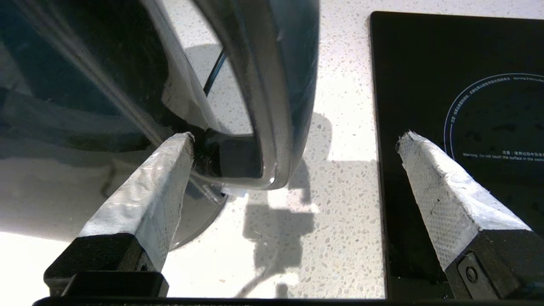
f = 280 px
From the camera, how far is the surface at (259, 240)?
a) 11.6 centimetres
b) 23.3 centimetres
b
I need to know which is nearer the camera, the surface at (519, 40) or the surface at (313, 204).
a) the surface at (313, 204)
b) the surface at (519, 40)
a
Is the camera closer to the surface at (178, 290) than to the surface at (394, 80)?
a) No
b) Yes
b
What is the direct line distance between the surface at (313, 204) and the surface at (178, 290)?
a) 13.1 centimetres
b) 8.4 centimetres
a
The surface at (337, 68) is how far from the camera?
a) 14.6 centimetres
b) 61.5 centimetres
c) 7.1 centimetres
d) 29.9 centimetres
d
